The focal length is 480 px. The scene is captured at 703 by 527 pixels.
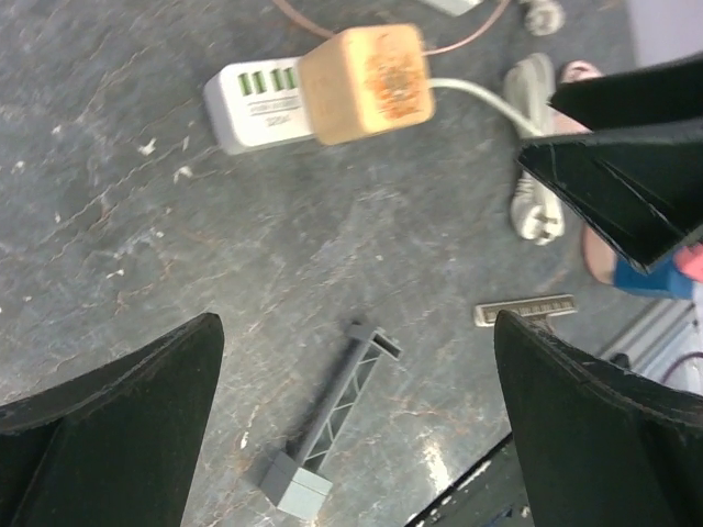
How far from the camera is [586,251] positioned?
532 millimetres

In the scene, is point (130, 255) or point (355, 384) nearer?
point (130, 255)

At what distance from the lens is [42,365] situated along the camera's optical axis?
261 millimetres

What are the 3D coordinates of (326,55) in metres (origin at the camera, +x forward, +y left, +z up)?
(0.268, 0.014, 0.118)

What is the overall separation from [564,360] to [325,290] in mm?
261

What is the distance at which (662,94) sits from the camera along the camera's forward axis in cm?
26.0

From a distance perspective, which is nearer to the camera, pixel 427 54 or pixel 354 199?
pixel 354 199

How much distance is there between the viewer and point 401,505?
1.308 feet

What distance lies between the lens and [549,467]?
4.13 inches

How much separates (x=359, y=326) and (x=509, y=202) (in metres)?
0.211

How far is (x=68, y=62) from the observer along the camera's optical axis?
263 millimetres

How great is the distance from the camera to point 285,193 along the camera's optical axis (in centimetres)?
33.5

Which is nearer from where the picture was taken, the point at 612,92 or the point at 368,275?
the point at 612,92

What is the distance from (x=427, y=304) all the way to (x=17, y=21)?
331mm

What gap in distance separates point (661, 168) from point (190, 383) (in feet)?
0.642

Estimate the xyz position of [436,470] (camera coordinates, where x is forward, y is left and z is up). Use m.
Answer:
(0.420, -0.076, -0.185)

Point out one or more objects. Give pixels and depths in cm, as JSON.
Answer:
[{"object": "plug", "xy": [374, 82], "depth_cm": 26.2}]

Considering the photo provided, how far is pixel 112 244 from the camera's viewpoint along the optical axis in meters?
0.278
